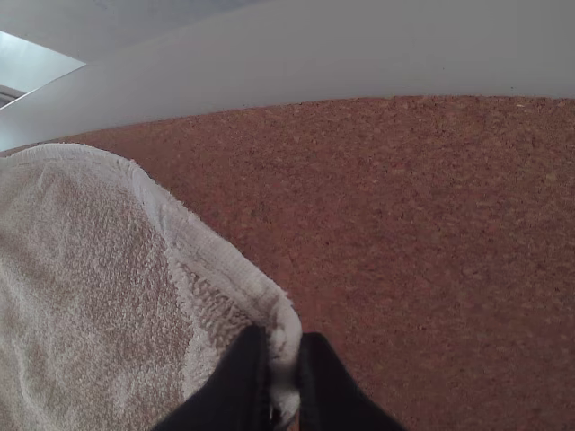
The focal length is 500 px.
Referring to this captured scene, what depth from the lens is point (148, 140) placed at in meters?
0.214

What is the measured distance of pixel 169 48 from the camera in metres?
0.225

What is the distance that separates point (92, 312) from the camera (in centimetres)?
21.2

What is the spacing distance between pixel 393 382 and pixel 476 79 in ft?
0.305

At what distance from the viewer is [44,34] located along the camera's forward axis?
2.528 feet

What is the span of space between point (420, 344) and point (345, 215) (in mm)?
46

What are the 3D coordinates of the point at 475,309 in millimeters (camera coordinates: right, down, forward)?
(48, 22, 122)

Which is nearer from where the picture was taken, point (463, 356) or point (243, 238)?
point (463, 356)

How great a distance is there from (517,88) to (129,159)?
17.0 cm

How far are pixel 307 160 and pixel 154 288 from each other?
8.1 cm

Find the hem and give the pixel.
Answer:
(285, 337)

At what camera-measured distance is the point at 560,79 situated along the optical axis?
11.8 centimetres

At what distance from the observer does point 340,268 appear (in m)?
0.147

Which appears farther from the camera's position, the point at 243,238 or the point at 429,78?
the point at 243,238

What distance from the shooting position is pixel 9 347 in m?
0.268

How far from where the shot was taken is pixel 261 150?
0.568 feet

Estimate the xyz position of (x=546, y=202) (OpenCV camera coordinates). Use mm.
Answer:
(67, -6, 115)
